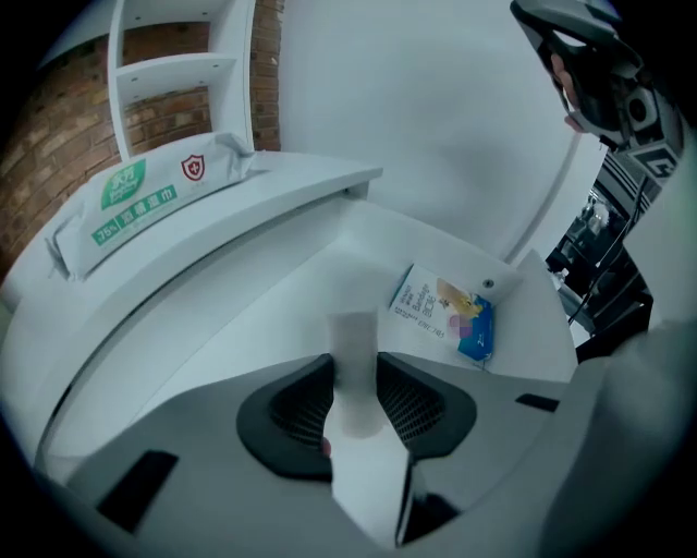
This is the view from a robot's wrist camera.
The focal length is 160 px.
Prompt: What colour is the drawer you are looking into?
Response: The drawer is white.

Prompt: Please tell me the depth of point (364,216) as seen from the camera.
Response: 24.1 cm

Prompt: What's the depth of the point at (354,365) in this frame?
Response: 9.6 cm

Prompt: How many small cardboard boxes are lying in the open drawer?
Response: There is one small box in the drawer.

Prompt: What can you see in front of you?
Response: I see an open white drawer with a small box inside it, a pack of wipes on the white surface above, and a brick wall behind white shelves.

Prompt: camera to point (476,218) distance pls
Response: 39.7 cm

